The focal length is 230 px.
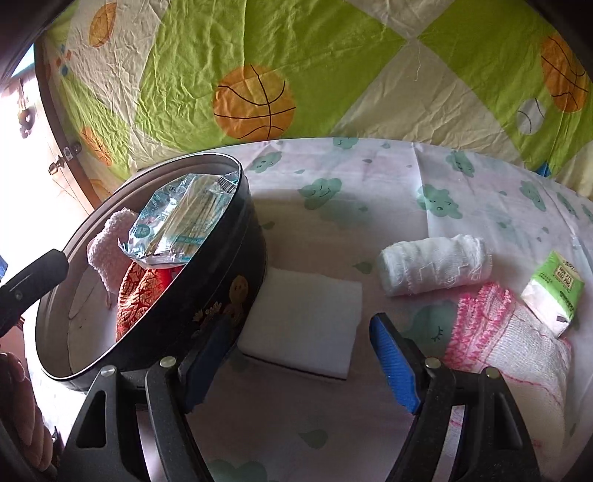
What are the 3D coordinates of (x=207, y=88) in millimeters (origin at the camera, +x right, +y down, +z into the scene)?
(-152, -277, 280)

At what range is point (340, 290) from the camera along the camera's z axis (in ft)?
0.398

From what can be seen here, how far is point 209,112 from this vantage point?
323mm

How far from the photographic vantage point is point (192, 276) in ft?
0.325

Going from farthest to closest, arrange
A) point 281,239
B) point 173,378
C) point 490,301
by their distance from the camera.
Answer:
point 281,239 > point 490,301 > point 173,378

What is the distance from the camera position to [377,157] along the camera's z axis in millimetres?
274

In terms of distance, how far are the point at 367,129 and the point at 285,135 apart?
13.9 centimetres

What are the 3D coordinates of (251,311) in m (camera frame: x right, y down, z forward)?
(-0.026, 0.030, 0.118)

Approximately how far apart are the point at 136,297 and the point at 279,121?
0.333m

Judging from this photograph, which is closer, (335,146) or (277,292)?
(277,292)

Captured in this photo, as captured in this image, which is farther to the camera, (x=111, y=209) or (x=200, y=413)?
(x=111, y=209)

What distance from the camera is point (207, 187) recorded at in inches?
6.40

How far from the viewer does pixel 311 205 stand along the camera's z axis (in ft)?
0.729

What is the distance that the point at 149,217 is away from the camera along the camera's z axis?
0.428 ft

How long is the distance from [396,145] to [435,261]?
243mm

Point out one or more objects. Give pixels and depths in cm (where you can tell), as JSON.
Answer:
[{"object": "rolled white cloth", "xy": [434, 265], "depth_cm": 12.0}, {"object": "white sponge block", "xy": [303, 323], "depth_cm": 11.1}, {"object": "round black tin", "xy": [238, 281], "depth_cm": 13.4}, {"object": "green tissue pack", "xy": [554, 293]}]

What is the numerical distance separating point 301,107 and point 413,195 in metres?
0.222

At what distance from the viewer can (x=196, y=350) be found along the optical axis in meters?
0.077
